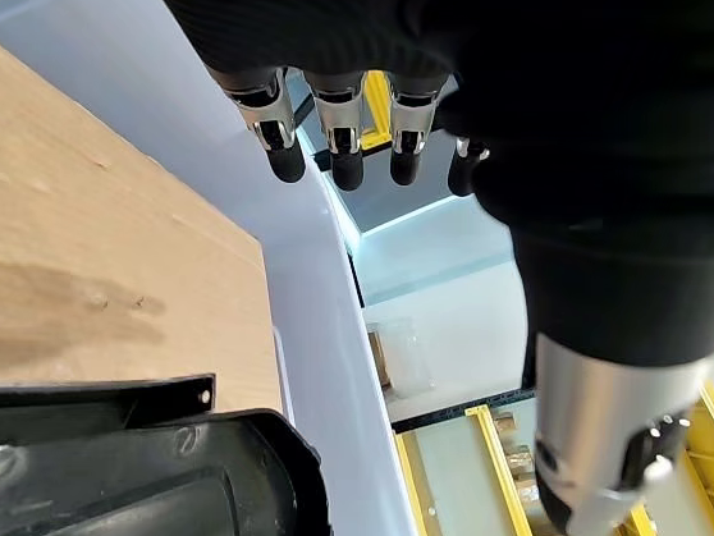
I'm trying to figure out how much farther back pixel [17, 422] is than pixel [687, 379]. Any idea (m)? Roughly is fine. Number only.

0.07

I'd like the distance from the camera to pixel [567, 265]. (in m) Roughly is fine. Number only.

0.06

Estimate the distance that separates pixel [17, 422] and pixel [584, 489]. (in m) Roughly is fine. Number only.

0.16

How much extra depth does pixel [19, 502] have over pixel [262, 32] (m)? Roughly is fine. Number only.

0.05

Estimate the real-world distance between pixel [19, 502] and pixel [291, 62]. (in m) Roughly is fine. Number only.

0.15

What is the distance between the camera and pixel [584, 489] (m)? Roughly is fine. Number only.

0.07

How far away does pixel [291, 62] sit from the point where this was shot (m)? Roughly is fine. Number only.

0.09

